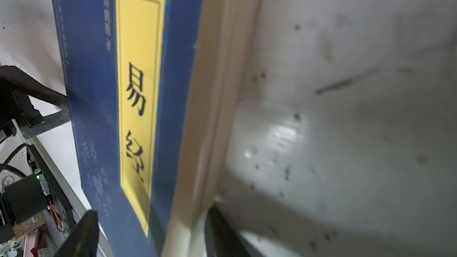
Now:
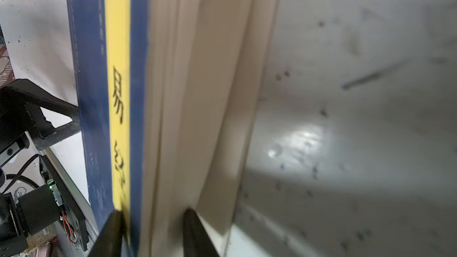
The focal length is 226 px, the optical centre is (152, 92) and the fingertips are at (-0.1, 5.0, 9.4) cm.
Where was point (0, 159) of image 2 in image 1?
out of view
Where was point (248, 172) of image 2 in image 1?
[225, 171]
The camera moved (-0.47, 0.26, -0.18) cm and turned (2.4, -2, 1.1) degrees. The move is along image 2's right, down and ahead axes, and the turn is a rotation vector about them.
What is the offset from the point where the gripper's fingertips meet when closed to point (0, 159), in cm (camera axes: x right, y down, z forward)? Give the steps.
Same point in image 1: out of view, so can't triangulate
Depth by eye ≈ 20.5 cm
Right of the camera ≈ -13.9 cm
Down from the camera ≈ 5.7 cm
Offset = (right, down, depth) - fingertips = (-13.9, 5.7, 20.5) - (-0.1, 5.0, 9.4) = (-13.8, 0.7, 11.1) cm
If I closed now, would that point be between the fingertips? no
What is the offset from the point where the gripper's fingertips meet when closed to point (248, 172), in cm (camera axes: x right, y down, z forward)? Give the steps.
Same point in image 1: (225, 171)
Lens distortion: small
With the camera's turn undone = (225, 171) rotated by (-2.4, 2, -1.1) degrees = (237, 181)
Shift in x = 237 - 248 = -11 px
Pixels from centre = 237 - 152 = 85 px
Depth = (focal length * move right - pixels from centre * move ahead) / shift = (226 * (-0.47) - 85 * (-0.18)) / (-11) = (-106.22 - (-15.3)) / (-11) = -90.92 / (-11) = 8.3 cm
Right of the camera = (x - centre x) * depth / focal length = (248 - 152) * 8.3 / 226 = 3.5 cm
Down from the camera = (y - centre y) * depth / focal length = (172 - 92) * 8.3 / 226 = 2.9 cm
Offset = (right, down, depth) - fingertips = (3.5, 2.9, 8.3) - (-0.1, 5.0, 9.4) = (3.6, -2.1, -1.1) cm
If I closed now, would that point be between the fingertips? no
